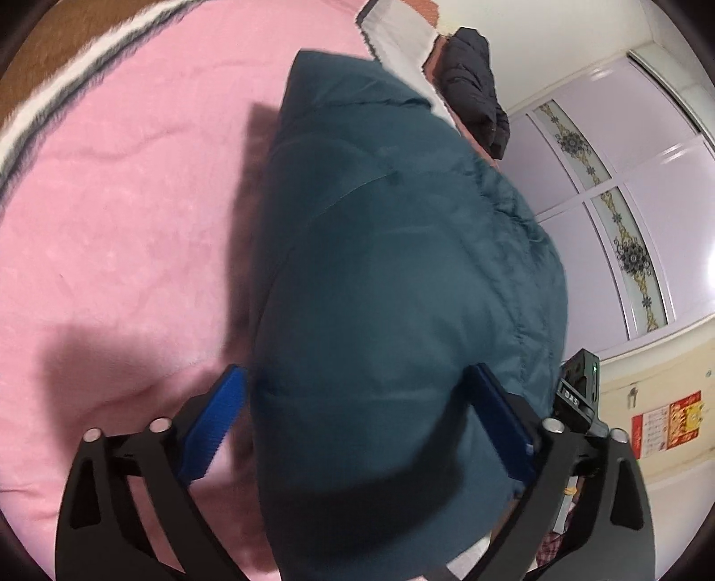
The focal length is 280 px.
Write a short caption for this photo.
Gripper reaching for a puffy dark garment
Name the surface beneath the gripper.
A soft pink blanket
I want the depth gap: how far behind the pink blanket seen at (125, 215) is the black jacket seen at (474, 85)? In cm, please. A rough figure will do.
approx. 61 cm
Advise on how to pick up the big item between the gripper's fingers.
Pinch a fold of fabric and lift gently
